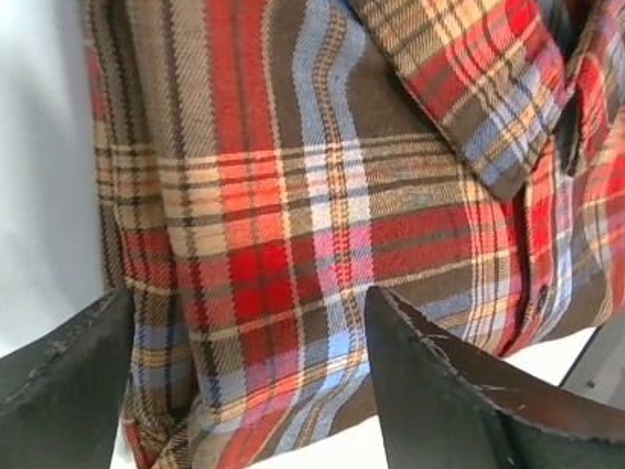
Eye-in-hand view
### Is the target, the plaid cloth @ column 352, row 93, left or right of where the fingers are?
Right.

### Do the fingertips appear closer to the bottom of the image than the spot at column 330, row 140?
Yes.

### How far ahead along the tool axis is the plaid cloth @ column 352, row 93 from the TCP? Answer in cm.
5.1cm.

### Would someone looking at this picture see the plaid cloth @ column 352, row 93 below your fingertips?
No.

